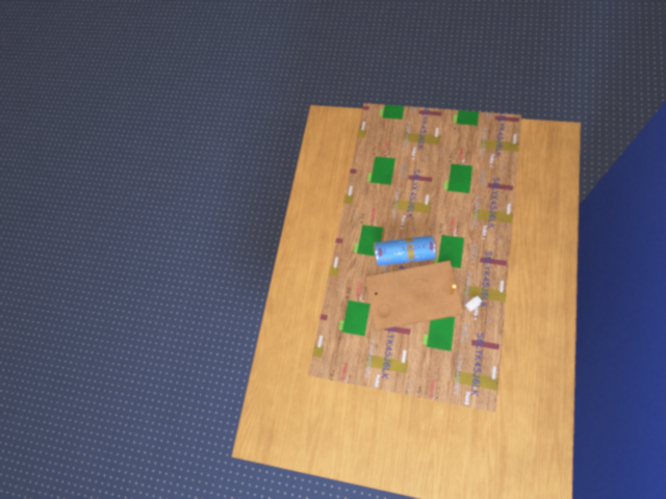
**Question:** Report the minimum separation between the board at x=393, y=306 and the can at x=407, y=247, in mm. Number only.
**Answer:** 10

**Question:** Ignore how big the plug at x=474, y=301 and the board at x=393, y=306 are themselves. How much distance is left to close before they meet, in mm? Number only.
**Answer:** 8

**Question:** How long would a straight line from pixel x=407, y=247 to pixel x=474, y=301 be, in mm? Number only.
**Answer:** 182

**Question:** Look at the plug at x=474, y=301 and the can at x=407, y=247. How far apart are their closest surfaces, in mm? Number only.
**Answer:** 116

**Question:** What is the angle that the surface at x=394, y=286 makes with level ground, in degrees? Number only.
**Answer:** 0

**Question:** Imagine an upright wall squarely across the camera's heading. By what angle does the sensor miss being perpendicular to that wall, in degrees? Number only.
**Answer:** 21

